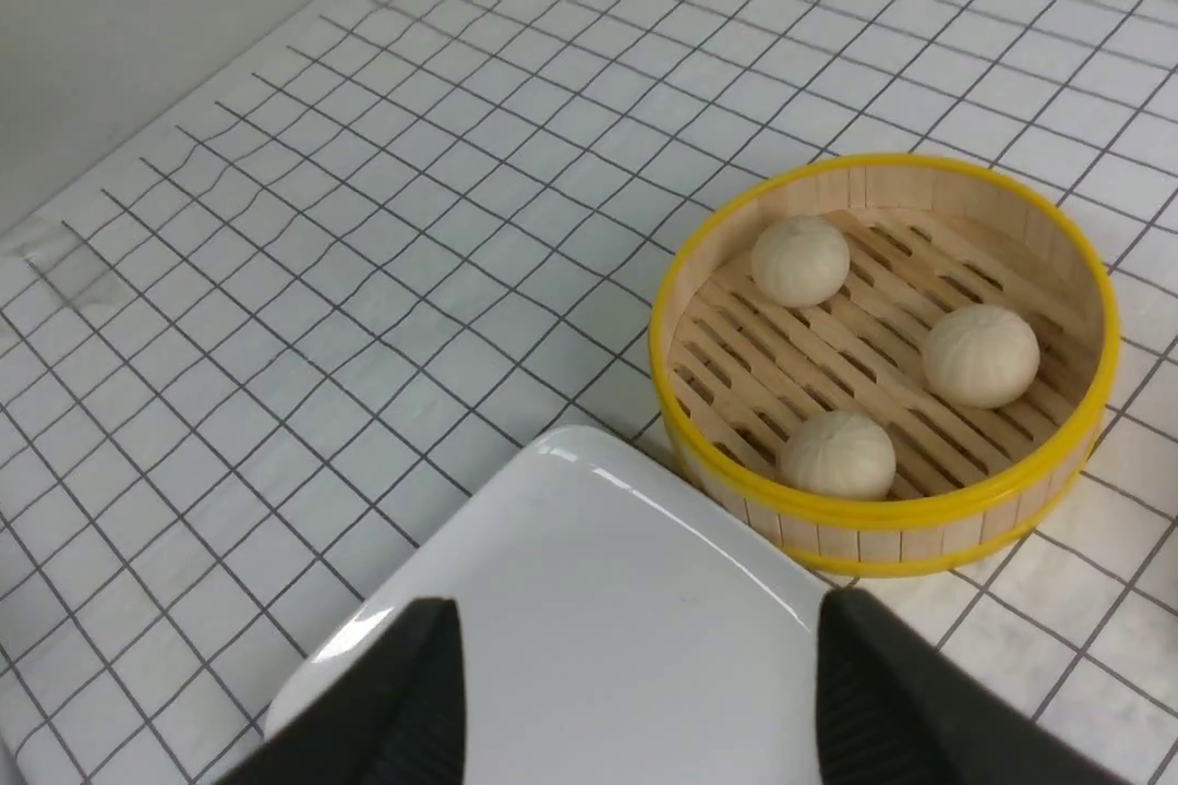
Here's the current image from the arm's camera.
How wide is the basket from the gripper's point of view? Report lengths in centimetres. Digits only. 21.0
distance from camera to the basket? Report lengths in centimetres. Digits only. 53.9
